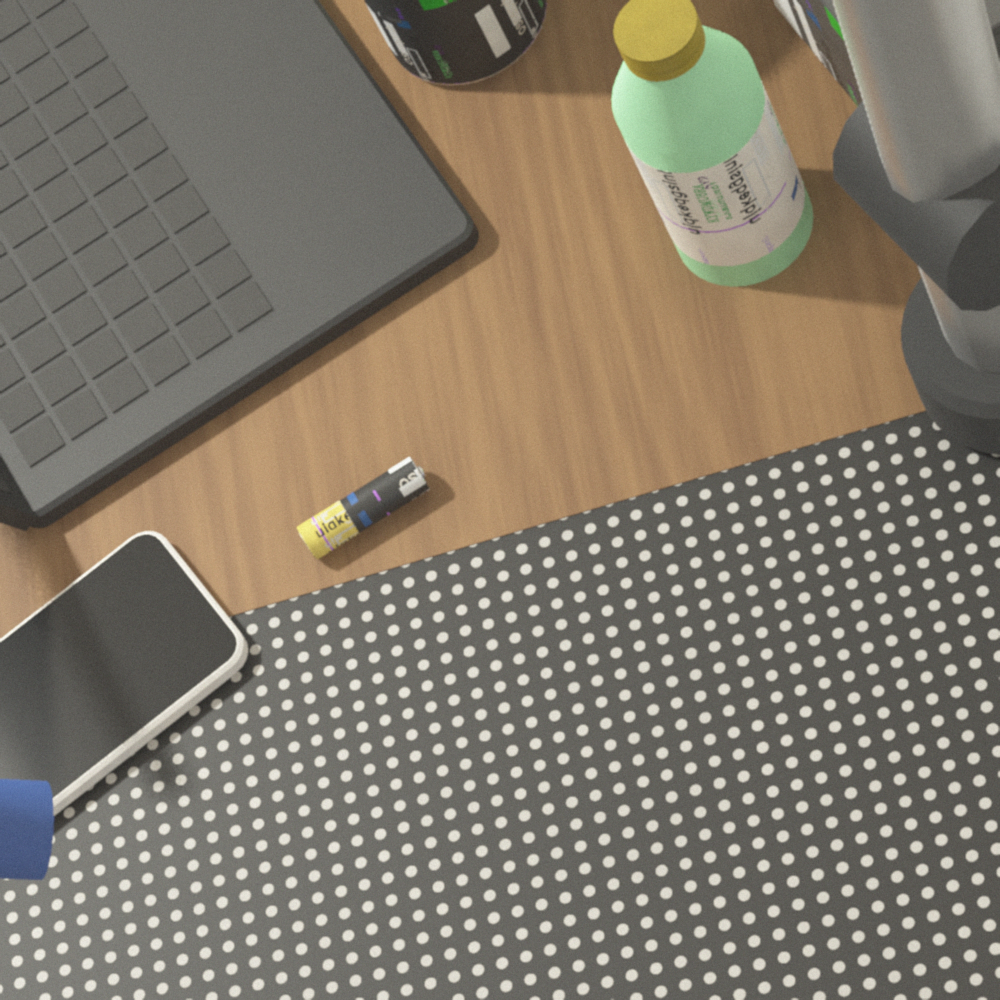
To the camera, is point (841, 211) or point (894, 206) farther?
point (841, 211)

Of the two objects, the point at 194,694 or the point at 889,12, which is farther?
the point at 194,694

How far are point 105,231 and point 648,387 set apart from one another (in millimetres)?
238

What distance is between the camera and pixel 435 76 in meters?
1.586

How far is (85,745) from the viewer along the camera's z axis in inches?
58.62

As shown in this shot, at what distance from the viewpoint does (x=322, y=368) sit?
60.94 inches

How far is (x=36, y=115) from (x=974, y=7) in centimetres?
50.2

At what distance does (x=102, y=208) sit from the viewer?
1.598 m

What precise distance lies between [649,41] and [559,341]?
155 mm

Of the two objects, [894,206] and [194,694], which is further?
[194,694]

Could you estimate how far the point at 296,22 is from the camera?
161.5 centimetres

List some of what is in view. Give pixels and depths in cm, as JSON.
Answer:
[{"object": "bottle", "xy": [708, 145], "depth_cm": 143.1}]

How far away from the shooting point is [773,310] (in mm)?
1502

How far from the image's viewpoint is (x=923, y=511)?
1445 mm

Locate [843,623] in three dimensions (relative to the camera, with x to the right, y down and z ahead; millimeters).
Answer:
(122, 44, 1433)

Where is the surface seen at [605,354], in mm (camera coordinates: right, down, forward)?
(40, -54, 1514)

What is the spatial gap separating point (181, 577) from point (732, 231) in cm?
24.3

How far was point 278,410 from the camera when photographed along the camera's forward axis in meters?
1.545
